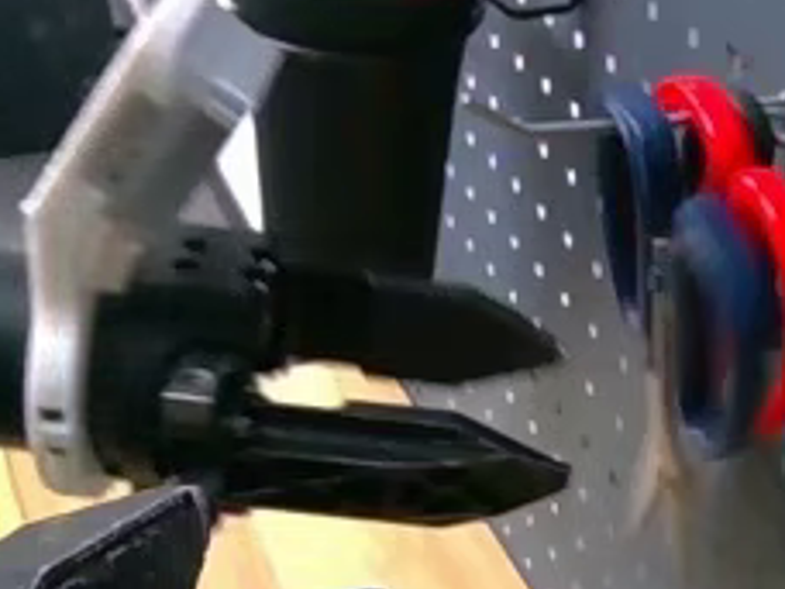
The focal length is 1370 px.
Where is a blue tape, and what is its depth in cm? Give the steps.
Pixel: (724, 280)
Edge pixels: (723, 201), (723, 456)
Apparent size = 456 − 201 = 255 px
Actual size ≈ 6.2 cm
Distance from the camera = focal length × actual size ÷ apparent size = 1370 × 6.2 ÷ 255 = 33.3 cm
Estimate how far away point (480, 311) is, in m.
0.386
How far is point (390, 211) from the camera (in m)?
0.464
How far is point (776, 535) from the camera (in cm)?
37.6
